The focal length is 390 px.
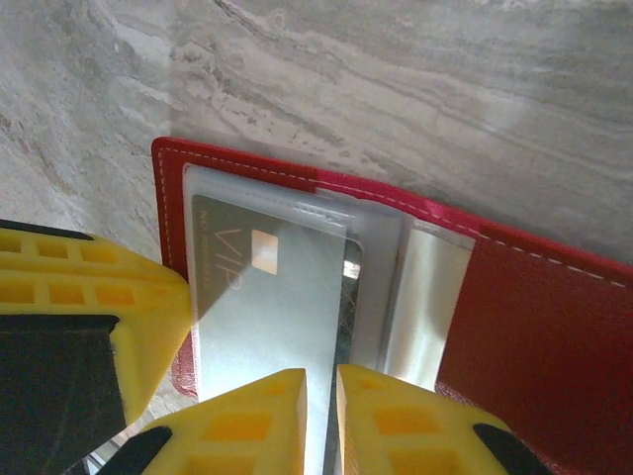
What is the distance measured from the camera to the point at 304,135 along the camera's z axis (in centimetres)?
9.9

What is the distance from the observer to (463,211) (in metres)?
0.083

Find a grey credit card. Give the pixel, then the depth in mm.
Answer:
[276, 297], 103 mm

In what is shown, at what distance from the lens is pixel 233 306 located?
0.373ft

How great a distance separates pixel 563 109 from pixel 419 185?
3.0 centimetres

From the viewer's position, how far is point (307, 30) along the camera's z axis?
0.089 meters

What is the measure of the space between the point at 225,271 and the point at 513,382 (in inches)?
3.04

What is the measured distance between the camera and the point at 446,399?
7.2 cm

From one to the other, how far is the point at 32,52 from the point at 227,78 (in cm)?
10.7

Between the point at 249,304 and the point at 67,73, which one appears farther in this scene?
the point at 67,73

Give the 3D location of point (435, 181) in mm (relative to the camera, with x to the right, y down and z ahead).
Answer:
(26, -12, 85)

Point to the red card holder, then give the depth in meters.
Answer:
(533,327), 0.076 meters

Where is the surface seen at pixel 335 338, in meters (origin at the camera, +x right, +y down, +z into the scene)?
(0.005, 0.025, 0.097)

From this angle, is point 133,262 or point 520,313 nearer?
point 520,313

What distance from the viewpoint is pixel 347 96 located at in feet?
0.293

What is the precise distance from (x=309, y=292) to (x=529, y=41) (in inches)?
2.72

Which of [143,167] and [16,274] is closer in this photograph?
[16,274]

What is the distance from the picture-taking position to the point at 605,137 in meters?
0.066

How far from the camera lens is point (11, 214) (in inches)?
8.56
